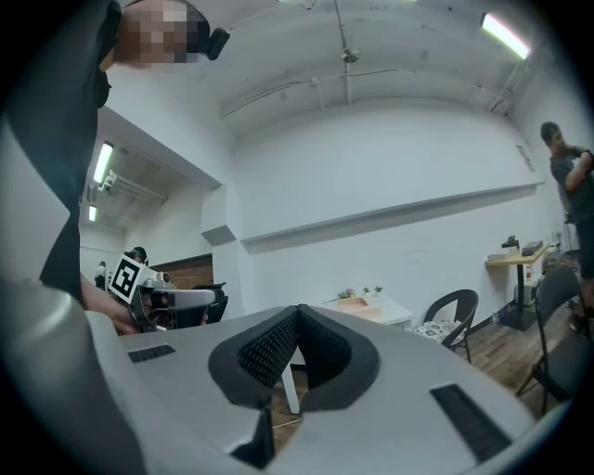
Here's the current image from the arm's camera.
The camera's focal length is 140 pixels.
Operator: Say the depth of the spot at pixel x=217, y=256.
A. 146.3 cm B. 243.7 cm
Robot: A
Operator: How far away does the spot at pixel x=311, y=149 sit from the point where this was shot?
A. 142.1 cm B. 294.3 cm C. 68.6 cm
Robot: A
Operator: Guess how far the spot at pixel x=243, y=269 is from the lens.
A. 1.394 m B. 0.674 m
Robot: A
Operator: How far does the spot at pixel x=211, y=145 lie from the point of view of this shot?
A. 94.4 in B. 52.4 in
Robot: B
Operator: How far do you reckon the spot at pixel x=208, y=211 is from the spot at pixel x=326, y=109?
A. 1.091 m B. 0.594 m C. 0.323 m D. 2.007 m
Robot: D
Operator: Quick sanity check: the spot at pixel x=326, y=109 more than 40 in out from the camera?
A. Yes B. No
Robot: A
